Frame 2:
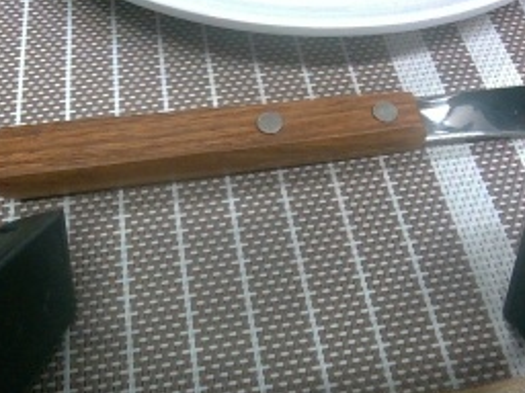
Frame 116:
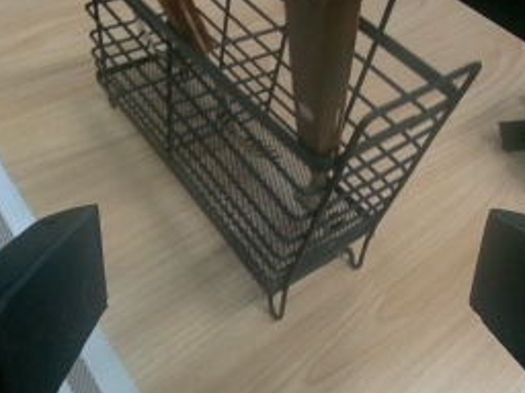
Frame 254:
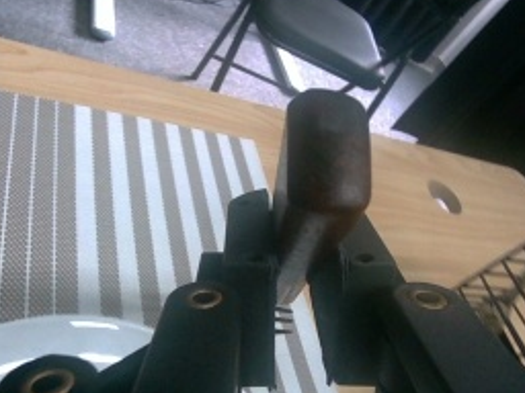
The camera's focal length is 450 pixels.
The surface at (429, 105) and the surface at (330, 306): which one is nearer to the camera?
the surface at (330, 306)
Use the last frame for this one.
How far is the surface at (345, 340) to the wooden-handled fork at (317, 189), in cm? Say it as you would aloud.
three centimetres
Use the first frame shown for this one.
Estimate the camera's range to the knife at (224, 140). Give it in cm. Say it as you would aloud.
ten centimetres
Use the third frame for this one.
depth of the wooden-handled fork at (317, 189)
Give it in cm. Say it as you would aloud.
seven centimetres
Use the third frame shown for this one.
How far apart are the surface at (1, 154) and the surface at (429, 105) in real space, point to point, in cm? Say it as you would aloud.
one hundred fifty-three centimetres
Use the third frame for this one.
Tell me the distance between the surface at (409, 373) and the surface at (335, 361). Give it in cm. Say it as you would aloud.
two centimetres
